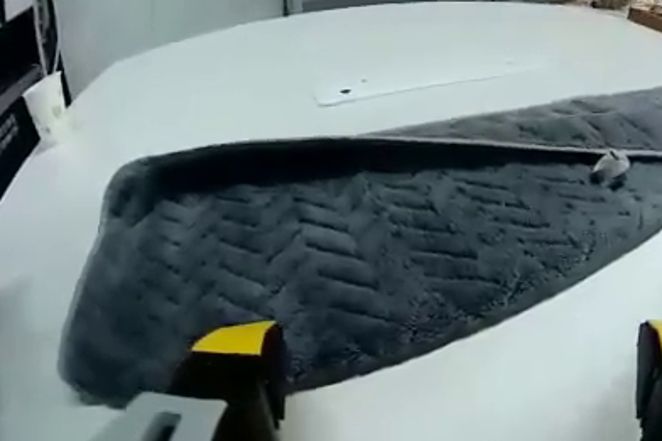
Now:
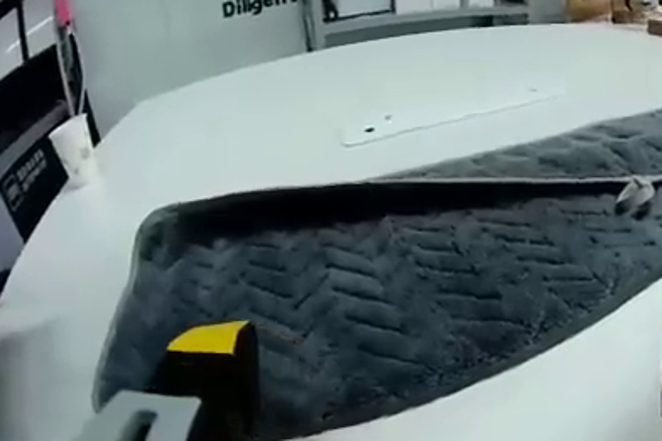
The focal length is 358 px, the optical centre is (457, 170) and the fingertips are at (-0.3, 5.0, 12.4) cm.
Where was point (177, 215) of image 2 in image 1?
[149, 168]
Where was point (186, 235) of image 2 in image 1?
[157, 189]
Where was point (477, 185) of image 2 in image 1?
[452, 145]
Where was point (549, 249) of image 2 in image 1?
[525, 212]
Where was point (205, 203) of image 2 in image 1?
[178, 156]
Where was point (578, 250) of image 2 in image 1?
[553, 215]
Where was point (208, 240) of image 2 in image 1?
[179, 195]
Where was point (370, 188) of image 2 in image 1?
[346, 144]
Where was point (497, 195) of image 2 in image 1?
[472, 157]
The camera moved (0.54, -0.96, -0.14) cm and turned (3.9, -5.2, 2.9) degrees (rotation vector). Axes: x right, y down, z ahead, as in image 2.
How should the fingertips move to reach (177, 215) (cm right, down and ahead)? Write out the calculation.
Match in image 1: (149, 168)
Lens distortion: too large to triangulate
Depth by eye ≈ 17.9 cm
Right of the camera ≈ -18.3 cm
Down from the camera ≈ 3.0 cm
From the fingertips = (right, down, depth) - fingertips = (-18.3, 3.0, 17.9) - (-0.3, 5.0, 12.4) = (-18.0, -2.0, 5.5) cm
Is that point where the fingertips would close? no
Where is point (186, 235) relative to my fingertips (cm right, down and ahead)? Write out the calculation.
Match in image 1: (157, 189)
Lens distortion: too large to triangulate
Depth by eye ≈ 18.2 cm
Right of the camera ≈ -17.8 cm
Down from the camera ≈ 4.3 cm
From the fingertips = (right, down, depth) - fingertips = (-17.8, 4.3, 18.2) - (-0.3, 5.0, 12.4) = (-17.5, -0.7, 5.8) cm
Is that point where the fingertips would close? no
